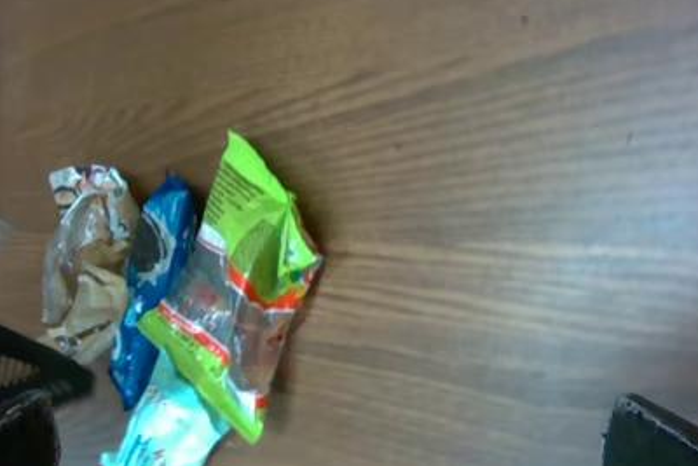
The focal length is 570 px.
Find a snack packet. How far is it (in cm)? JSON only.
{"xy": [177, 430], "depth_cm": 43.1}
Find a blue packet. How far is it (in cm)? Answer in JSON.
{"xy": [164, 234], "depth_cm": 45.2}
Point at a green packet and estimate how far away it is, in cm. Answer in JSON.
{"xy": [218, 323], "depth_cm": 41.8}
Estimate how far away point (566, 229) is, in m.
0.32
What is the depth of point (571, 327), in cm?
31.7
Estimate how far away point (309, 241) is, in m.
0.39
